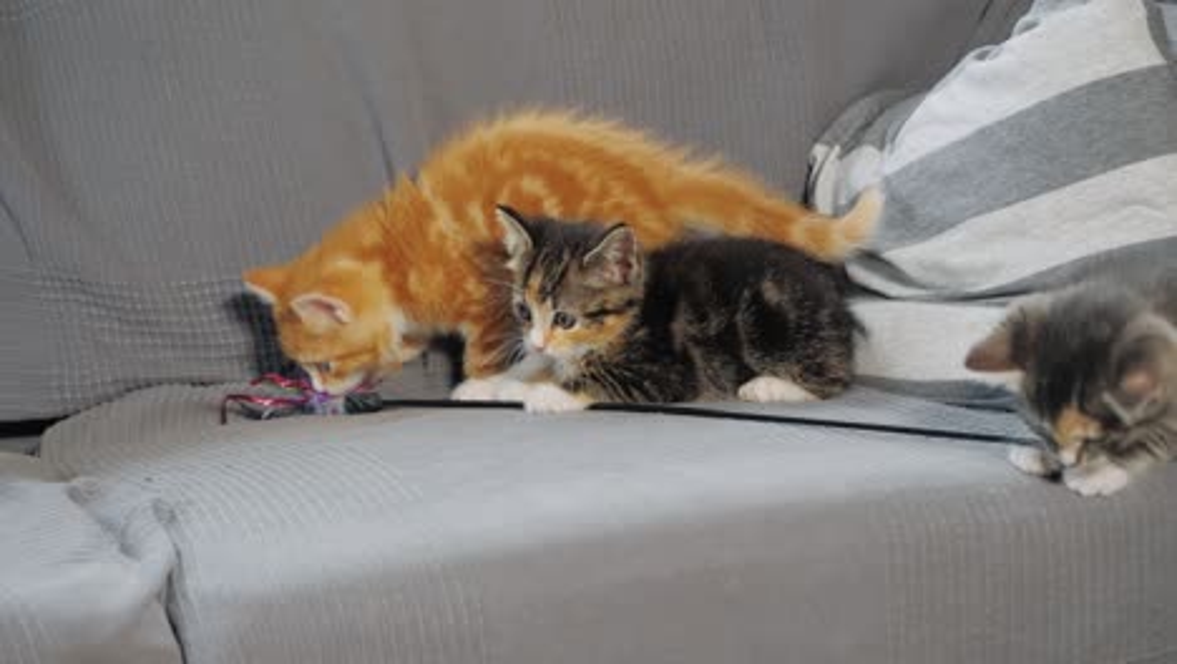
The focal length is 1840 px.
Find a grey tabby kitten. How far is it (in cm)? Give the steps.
Pixel: (672, 318)
Edge pixels: (514, 298), (851, 340)
Size in the image = √((851 − 514)² + (340 − 298)²) = 340 px
True size ≈ 17.9 cm
Distance from the camera = focal length × true size ÷ size in the image = 1840 × 17.9 ÷ 340 = 96.9 cm
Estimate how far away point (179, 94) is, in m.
0.976
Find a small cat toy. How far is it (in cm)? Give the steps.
Pixel: (295, 401)
Edge pixels: (222, 401), (383, 403)
Size in the image = √((383 − 222)² + (403 − 401)²) = 161 px
True size ≈ 8.5 cm
Distance from the camera = focal length × true size ÷ size in the image = 1840 × 8.5 ÷ 161 = 97.1 cm
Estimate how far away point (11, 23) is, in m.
0.968
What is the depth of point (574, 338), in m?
0.977
